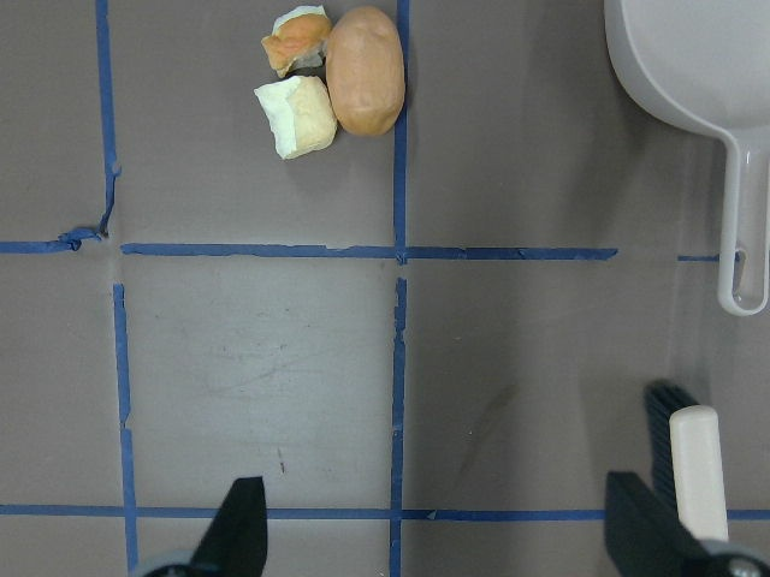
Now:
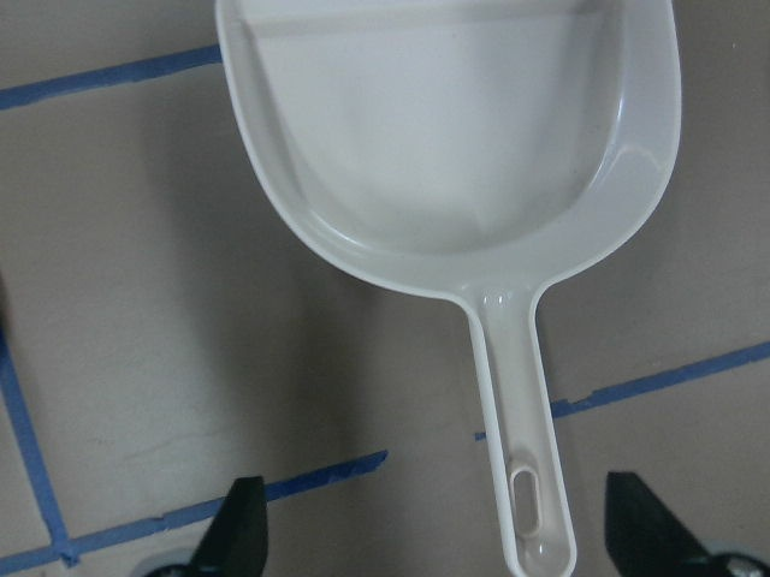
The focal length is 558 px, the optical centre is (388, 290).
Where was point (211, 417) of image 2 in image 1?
[515, 193]
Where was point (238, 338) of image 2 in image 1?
[549, 146]
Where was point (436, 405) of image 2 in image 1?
[659, 228]
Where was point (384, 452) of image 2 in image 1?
[616, 250]
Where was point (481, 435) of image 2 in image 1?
[682, 258]
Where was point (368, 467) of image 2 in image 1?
[603, 256]
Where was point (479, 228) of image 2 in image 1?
[726, 116]
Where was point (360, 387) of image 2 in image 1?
[614, 201]
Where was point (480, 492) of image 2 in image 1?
[669, 296]
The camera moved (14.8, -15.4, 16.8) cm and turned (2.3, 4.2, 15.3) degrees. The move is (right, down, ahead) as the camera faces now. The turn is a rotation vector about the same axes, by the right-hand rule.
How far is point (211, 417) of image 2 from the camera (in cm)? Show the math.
Match in image 1: (515, 193)
Lens distortion: small
Corrected for the turn = (515, 193) rotated by (-2.3, -4.2, -15.3) degrees = (446, 193)
Parallax in x = 446 - 211 = 235 px
Pixels from centre = 446 - 388 = 58 px
Depth = (focal length * move right - pixels from centre * move ahead) / parallax = (558 * 14.8 - 58 * 16.8) / 235 = (8258.4 - 974.4) / 235 = 7284 / 235 = 31.0 cm
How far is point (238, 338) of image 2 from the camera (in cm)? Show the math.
Match in image 1: (549, 146)
Lens distortion: small
Corrected for the turn = (549, 146) rotated by (-2.3, -4.2, -15.3) degrees = (465, 141)
Parallax in x = 465 - 238 = 227 px
Pixels from centre = 465 - 388 = 77 px
Depth = (focal length * move right - pixels from centre * move ahead) / parallax = (558 * 14.8 - 77 * 16.8) / 227 = (8258.4 - 1293.6) / 227 = 6964.8 / 227 = 30.7 cm
